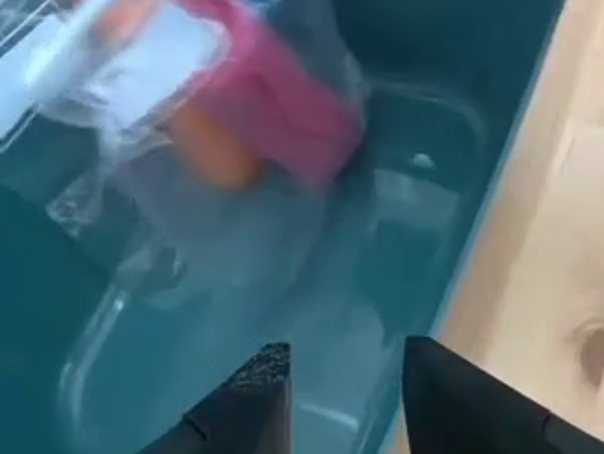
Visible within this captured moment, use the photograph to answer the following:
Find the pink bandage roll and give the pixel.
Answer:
[292,106]

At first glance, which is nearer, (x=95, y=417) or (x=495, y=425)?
(x=495, y=425)

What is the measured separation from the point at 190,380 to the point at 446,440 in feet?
0.681

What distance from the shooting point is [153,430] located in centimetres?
26.5

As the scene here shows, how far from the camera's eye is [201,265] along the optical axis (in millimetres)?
287

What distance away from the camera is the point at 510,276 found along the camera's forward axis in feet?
0.857

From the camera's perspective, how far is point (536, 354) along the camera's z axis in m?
0.244

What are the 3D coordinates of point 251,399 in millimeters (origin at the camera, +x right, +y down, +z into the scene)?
(-6, 22, 76)

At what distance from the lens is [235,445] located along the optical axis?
0.209 feet

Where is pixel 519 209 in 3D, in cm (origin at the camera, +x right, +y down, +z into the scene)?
(9.9, -0.8, 27.5)

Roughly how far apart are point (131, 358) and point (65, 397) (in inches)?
1.37

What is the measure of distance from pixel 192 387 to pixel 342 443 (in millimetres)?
73

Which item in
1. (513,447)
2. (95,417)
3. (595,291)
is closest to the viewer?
(513,447)

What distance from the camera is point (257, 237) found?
286 millimetres

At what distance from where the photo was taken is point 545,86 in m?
0.301

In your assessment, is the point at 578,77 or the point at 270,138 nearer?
the point at 270,138

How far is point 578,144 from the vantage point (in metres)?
0.283

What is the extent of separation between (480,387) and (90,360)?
24.6 centimetres
